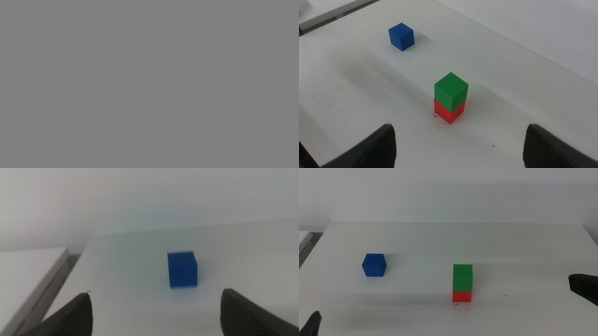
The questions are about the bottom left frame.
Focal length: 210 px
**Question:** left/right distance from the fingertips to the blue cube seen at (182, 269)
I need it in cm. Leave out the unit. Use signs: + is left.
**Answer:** -5.3

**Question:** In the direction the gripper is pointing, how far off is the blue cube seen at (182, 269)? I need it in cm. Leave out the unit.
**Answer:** 23.5

